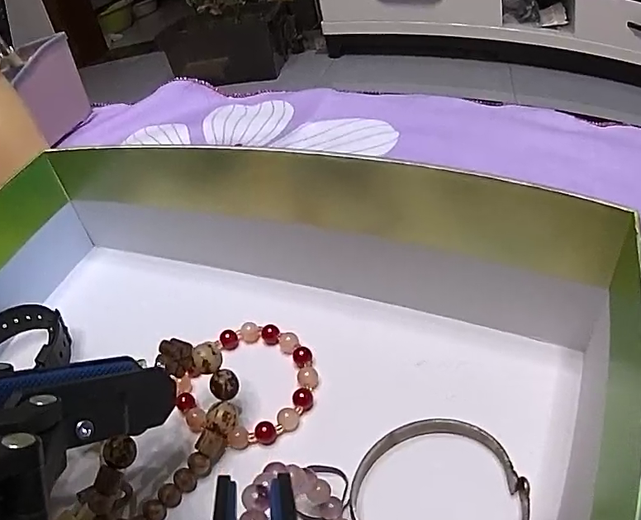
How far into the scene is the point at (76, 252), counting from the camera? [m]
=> 0.272
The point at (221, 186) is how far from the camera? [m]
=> 0.212
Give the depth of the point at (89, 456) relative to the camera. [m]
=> 0.175
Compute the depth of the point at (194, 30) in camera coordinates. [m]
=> 1.569
